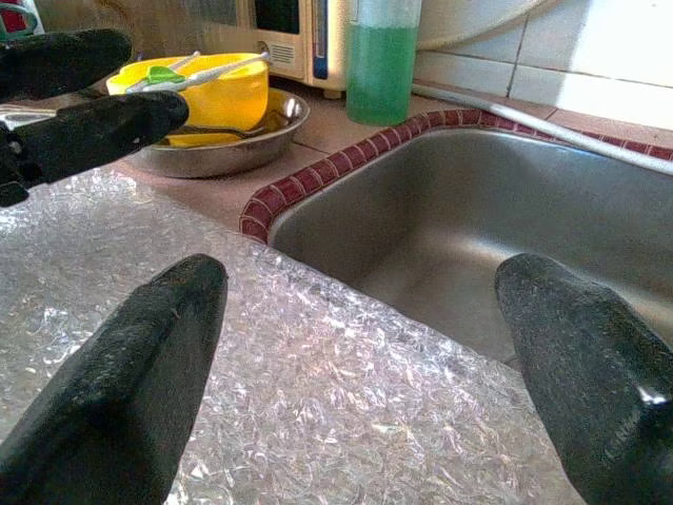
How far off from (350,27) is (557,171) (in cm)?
23.4

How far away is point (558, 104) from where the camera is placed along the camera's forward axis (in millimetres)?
455

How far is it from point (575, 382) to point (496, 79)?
0.488 meters

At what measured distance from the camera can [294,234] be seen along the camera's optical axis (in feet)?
0.973

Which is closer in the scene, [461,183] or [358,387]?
[358,387]

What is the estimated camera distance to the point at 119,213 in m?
0.218

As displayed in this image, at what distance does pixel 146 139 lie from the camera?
204 millimetres

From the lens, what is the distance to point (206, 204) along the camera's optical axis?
0.861 feet

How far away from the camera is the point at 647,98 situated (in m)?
0.408

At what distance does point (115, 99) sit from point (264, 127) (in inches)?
5.83

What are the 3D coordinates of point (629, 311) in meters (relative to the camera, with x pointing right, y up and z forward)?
(0.048, -0.010, 0.070)

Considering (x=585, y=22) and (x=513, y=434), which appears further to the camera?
(x=585, y=22)

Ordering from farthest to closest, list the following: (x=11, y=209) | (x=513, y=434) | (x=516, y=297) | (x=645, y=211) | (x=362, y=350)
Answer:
1. (x=645, y=211)
2. (x=11, y=209)
3. (x=362, y=350)
4. (x=513, y=434)
5. (x=516, y=297)

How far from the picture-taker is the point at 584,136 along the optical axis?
383mm

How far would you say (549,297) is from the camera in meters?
0.080

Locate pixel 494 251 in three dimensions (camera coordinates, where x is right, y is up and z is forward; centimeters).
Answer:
(17.4, 0.1, 46.4)

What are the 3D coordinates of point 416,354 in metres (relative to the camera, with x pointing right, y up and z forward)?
(0.026, -0.034, 0.140)

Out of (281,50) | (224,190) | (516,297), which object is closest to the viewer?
(516,297)

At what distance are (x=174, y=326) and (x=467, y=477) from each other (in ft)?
0.274

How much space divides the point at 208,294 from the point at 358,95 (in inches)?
13.38

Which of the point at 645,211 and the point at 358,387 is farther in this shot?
the point at 645,211

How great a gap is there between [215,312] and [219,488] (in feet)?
0.162

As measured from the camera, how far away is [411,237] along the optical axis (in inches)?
18.07
